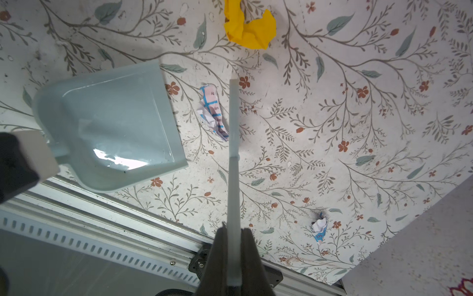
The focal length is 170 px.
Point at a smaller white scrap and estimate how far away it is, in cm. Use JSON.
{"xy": [319, 228], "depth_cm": 29.6}
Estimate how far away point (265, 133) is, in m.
0.235
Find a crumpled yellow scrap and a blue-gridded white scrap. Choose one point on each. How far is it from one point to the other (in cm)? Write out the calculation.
Crumpled yellow scrap: at (249, 27), depth ~ 18.1 cm
Blue-gridded white scrap: at (212, 110), depth ~ 21.6 cm
Gap in the image plane ~ 8.9 cm
Depth gap = 21.6 - 18.1 = 3.5 cm
Straight-line distance = sqrt(gap in the image plane**2 + depth gap**2) = sqrt(8.9**2 + 3.5**2) = 9.6 cm
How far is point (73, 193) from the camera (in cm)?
24.6
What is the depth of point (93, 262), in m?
0.300
